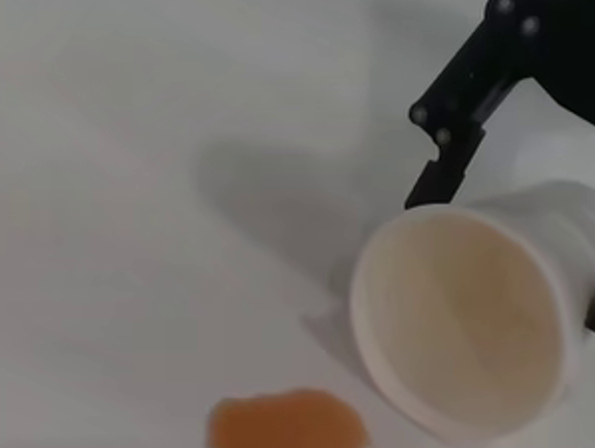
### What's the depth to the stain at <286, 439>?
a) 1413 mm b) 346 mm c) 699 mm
b

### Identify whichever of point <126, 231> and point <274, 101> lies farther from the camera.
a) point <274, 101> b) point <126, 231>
a

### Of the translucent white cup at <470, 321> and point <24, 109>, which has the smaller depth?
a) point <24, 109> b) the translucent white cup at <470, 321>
b

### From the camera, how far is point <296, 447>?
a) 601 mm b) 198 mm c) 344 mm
c

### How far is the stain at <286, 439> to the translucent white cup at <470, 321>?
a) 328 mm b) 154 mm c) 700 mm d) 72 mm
d

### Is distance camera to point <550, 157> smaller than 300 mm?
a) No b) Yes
a

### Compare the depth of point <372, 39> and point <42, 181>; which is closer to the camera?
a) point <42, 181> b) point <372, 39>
a

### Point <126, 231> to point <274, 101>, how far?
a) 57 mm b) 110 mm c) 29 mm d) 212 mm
b

